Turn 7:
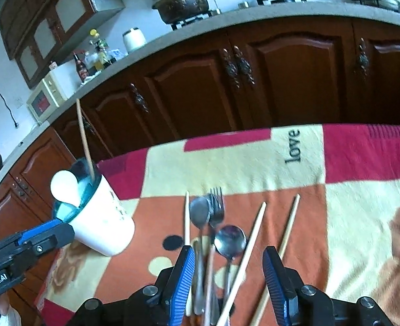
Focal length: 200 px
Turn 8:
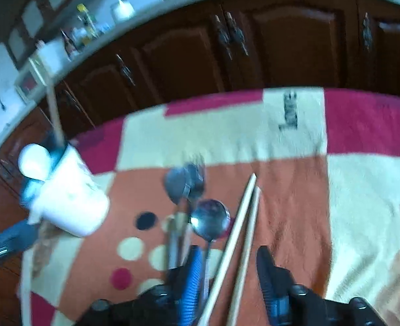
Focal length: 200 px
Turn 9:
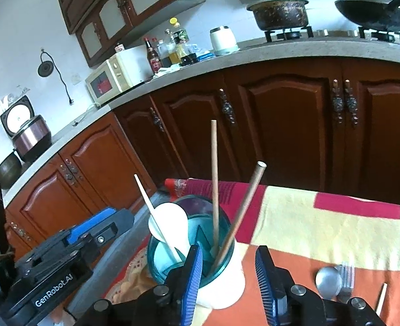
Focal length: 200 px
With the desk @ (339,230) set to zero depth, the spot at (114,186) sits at 37 inches.
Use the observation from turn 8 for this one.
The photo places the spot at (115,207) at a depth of 11 inches.
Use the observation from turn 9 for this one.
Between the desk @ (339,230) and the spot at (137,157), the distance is 49 inches.
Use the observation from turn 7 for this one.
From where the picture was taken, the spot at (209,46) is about 23 inches away.
